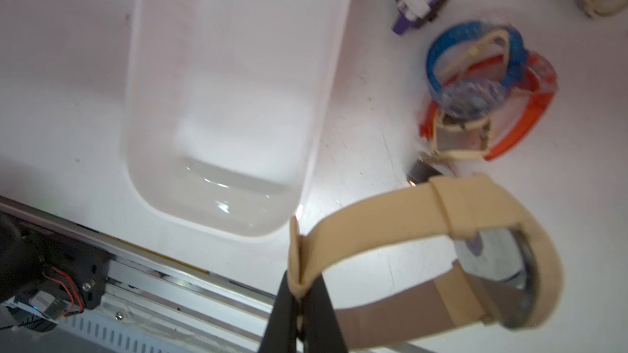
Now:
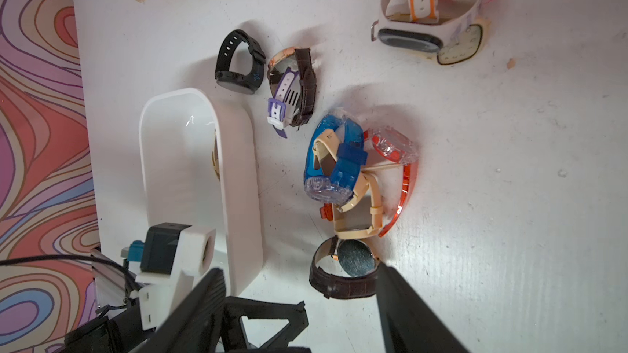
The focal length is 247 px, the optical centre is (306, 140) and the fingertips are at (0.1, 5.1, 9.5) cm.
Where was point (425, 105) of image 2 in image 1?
[551, 47]
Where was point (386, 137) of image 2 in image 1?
[543, 60]
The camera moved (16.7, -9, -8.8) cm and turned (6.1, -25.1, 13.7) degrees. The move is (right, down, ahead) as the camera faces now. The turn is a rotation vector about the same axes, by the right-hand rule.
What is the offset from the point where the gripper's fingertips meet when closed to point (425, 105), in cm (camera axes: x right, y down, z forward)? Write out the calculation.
Same point in image 1: (551, 47)
Lens distortion: small
Corrected for the turn = (551, 47) rotated by (-6.1, 25.1, -13.7) degrees = (852, -111)
Parallax in x = 852 - 425 = 427 px
Pixels from centre = 852 - 306 = 546 px
Depth = (focal length * move right - pixels from centre * move ahead) / parallax = (247 * 16.7 - 546 * (-8.8)) / 427 = (4124.9 - (-4804.8)) / 427 = 8929.7 / 427 = 20.9 cm
Right of the camera ≈ 10.2 cm
Down from the camera ≈ -2.8 cm
Offset = (right, down, depth) - fingertips = (10.2, -2.8, 20.9) - (0.1, 5.1, 9.5) = (10.1, -7.9, 11.4) cm
Is that point where the fingertips would close? no
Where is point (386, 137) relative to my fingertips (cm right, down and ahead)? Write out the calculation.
Same point in image 1: (543, 60)
Lens distortion: small
Corrected for the turn = (543, 60) rotated by (-6.1, 25.1, -13.7) degrees = (839, -82)
Parallax in x = 839 - 386 = 453 px
Pixels from centre = 839 - 306 = 533 px
Depth = (focal length * move right - pixels from centre * move ahead) / parallax = (247 * 16.7 - 533 * (-8.8)) / 453 = (4124.9 - (-4690.4)) / 453 = 8815.3 / 453 = 19.5 cm
Right of the camera = (x - centre x) * depth / focal length = (386 - 306) * 19.5 / 247 = 6.3 cm
Down from the camera = (y - centre y) * depth / focal length = (137 - 140) * 19.5 / 247 = -0.2 cm
Offset = (right, down, depth) - fingertips = (6.3, -0.2, 19.5) - (0.1, 5.1, 9.5) = (6.2, -5.3, 10.0) cm
Is that point where the fingertips would close? no
